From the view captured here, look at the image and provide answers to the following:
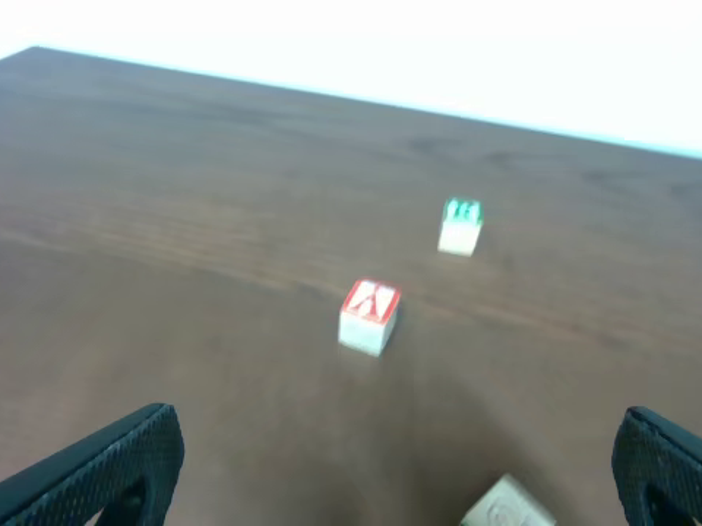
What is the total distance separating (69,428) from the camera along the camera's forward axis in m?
0.26

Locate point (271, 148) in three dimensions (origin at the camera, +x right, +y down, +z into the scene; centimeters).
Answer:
(-8.0, -11.7, 49.3)

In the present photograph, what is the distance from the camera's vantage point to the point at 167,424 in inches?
3.74

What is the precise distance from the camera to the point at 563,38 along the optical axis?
537mm

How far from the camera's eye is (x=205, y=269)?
35.6cm

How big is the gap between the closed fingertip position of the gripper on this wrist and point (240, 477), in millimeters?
181

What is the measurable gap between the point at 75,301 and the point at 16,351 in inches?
1.73

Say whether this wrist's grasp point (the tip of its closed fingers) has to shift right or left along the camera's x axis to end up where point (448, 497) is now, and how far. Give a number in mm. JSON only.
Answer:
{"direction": "right", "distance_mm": 43}

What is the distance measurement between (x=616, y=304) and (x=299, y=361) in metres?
0.25

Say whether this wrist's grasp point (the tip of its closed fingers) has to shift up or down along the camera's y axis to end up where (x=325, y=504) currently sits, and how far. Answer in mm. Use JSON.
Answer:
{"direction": "down", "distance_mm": 87}

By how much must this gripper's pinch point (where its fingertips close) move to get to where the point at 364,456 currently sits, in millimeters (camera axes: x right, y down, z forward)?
(0, 71, 162)

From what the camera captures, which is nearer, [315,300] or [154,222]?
[315,300]

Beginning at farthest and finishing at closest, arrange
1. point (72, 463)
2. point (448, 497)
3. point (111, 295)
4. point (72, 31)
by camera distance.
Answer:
point (72, 31)
point (111, 295)
point (448, 497)
point (72, 463)

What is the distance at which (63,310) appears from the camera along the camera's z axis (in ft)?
1.05

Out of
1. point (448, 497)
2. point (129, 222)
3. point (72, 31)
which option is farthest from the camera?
point (72, 31)

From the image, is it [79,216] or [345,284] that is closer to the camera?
[345,284]

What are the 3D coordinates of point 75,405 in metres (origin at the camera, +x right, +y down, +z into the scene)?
(-0.150, 0.078, 0.272)

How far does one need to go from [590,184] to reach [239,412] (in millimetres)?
417

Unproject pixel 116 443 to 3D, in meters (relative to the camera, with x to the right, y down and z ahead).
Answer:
(-0.037, 0.029, 0.079)

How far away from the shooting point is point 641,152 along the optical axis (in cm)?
55.3

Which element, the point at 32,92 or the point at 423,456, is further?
the point at 32,92

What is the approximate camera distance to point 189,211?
1.335ft

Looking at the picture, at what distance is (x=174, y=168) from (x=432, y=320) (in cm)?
28.1

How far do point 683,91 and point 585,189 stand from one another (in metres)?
0.21

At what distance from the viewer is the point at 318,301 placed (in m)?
0.34

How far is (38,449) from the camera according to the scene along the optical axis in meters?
0.25

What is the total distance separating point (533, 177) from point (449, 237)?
17.1 centimetres
